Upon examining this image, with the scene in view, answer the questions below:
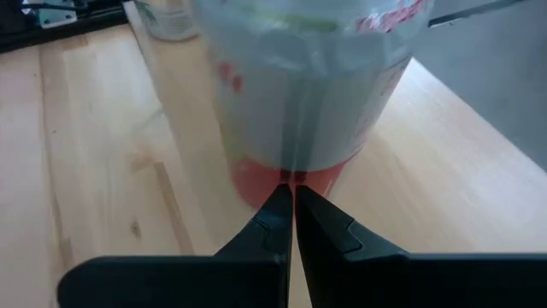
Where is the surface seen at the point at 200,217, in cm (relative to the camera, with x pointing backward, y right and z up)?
(-30.1, -7.7, -7.0)

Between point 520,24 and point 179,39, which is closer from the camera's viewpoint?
point 179,39

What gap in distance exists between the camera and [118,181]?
12.61 inches

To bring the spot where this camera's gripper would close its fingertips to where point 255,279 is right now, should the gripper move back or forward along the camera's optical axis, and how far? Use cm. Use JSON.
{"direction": "back", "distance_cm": 7.5}

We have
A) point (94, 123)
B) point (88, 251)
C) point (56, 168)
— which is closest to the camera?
point (88, 251)

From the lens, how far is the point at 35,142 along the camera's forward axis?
13.59 inches

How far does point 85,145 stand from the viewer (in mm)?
345

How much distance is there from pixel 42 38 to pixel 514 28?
2.680 metres

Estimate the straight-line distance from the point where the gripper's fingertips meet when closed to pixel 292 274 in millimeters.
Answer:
192

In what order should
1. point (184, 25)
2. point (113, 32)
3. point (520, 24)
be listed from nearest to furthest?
point (184, 25)
point (113, 32)
point (520, 24)

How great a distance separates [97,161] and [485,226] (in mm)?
377

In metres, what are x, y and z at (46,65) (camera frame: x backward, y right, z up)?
(-0.421, -0.344, 0.134)

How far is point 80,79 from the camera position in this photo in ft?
1.336

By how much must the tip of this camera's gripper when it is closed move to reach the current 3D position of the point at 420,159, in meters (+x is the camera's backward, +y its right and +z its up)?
(-0.064, 0.083, 0.015)

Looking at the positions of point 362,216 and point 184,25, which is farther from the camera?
point 184,25

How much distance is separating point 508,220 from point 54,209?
15.67 inches

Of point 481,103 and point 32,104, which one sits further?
point 481,103

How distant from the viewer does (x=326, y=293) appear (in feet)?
0.225

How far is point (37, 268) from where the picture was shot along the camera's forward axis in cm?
26.7

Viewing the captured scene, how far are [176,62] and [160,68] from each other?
0.51 inches

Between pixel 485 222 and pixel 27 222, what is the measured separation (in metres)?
0.402

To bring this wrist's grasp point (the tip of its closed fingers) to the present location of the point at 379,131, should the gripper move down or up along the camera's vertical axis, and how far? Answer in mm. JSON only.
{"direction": "up", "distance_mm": 33}

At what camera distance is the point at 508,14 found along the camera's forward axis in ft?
6.737

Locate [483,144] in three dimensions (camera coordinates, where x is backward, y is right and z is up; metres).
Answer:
(-0.182, 0.140, 0.006)

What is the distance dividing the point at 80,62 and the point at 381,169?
47.2 centimetres

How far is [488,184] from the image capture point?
0.166 meters

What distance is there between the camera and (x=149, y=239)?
28.6cm
